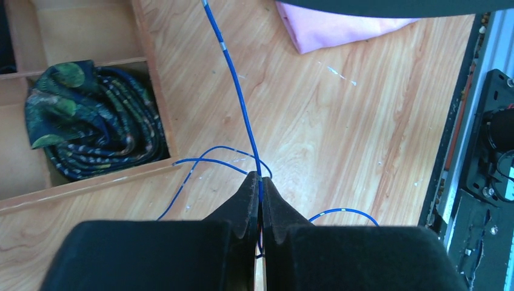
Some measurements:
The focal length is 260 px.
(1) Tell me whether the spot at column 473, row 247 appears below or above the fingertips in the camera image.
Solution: Below
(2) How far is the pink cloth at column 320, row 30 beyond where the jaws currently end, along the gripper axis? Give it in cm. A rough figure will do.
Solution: 21 cm
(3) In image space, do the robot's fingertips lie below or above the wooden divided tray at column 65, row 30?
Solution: Below
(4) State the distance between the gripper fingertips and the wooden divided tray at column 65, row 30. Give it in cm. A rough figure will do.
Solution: 23 cm
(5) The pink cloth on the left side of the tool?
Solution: No
